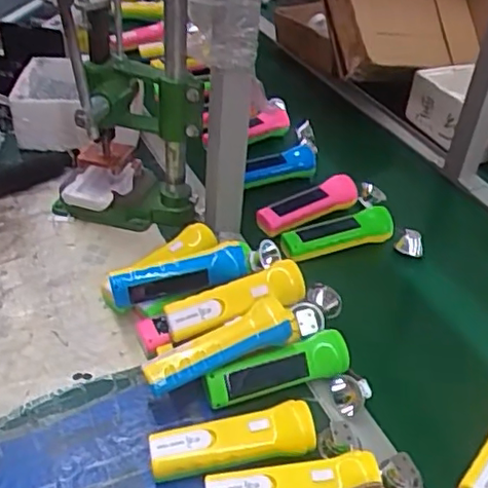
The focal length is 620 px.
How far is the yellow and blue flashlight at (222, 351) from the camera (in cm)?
66.2
